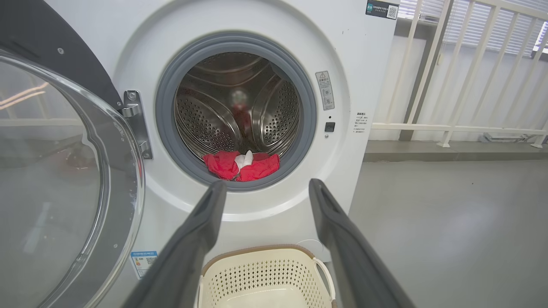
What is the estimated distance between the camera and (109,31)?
32.4cm

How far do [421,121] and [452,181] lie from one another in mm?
617

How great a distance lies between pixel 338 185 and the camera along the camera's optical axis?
1.743 feet

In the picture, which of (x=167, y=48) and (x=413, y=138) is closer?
(x=167, y=48)

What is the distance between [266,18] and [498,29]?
6.297 ft

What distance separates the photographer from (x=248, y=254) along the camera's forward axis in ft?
1.813

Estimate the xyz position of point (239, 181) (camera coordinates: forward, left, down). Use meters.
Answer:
(0.504, 0.083, 0.041)

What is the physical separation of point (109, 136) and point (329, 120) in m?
0.402

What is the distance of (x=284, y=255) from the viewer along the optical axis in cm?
57.5

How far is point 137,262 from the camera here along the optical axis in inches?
21.33

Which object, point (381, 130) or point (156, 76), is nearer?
point (156, 76)

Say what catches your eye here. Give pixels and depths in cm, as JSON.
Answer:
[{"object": "cream basket", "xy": [263, 277], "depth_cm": 58.9}, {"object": "white washing machine", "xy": [364, 77], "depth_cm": 42.2}, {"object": "white railing", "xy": [450, 123], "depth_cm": 157.0}]

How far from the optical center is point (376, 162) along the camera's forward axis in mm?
1471

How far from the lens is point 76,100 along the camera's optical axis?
0.777 feet

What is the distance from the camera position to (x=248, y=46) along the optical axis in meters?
0.380

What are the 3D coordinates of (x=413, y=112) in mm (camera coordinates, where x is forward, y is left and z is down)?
(1512, -1021, -386)

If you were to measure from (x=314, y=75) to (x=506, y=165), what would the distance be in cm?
197.5

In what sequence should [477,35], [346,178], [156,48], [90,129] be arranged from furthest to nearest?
[477,35]
[346,178]
[156,48]
[90,129]
